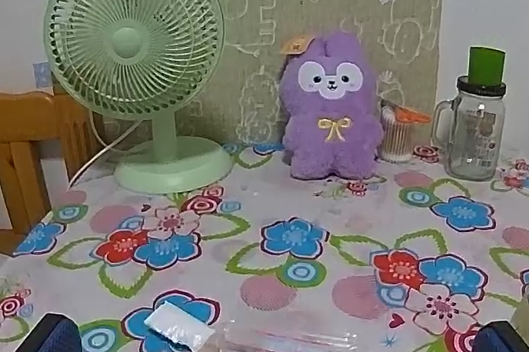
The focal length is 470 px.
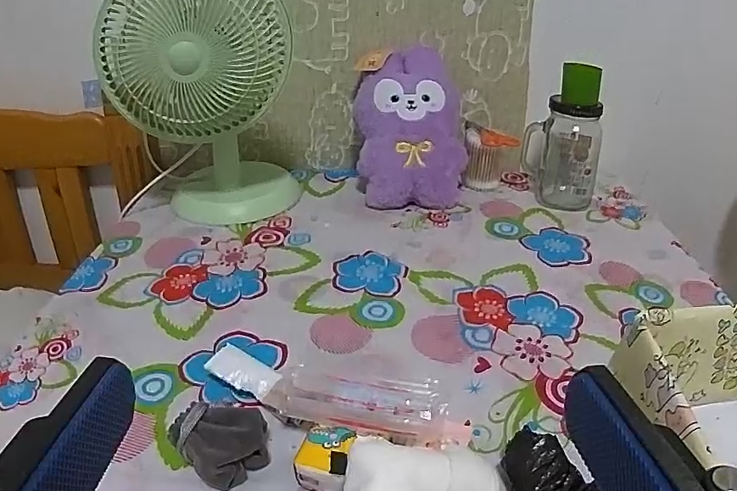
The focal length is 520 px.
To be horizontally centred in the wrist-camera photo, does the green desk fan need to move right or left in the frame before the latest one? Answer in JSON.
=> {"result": "right"}
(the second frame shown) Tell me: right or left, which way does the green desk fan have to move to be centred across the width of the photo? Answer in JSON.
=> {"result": "right"}
